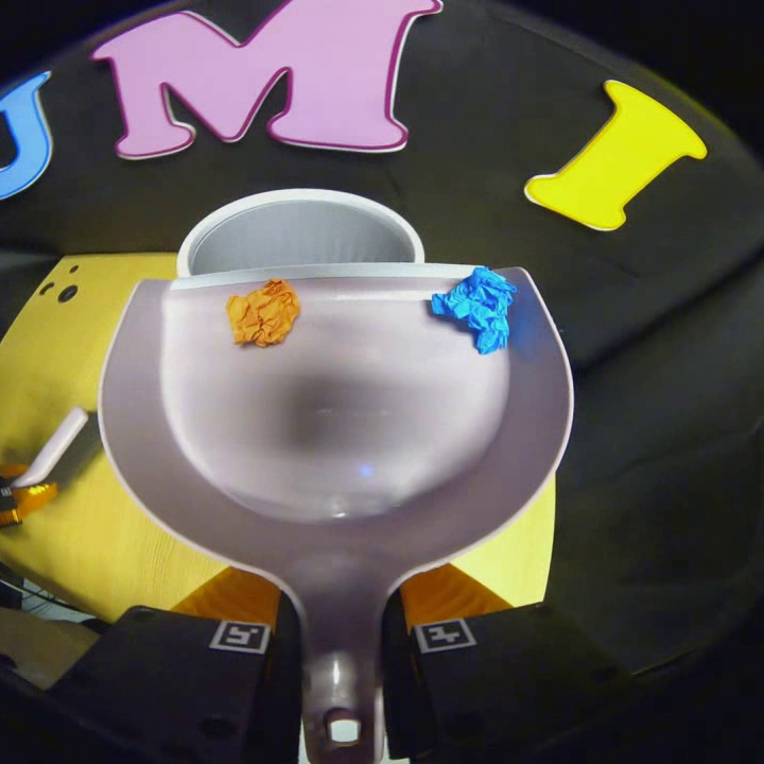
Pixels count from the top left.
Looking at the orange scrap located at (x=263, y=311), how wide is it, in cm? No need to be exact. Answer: about 4 centimeters
